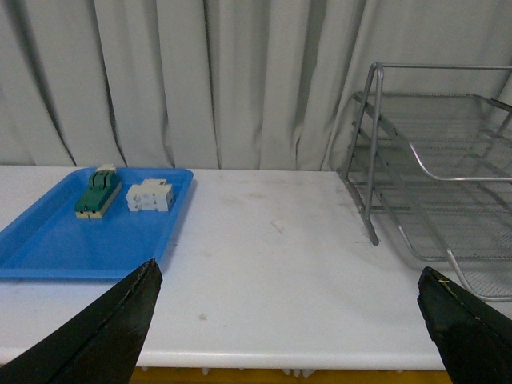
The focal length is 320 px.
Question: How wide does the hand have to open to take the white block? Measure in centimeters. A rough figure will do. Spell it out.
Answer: nine centimetres

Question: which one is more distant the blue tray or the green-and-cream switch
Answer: the green-and-cream switch

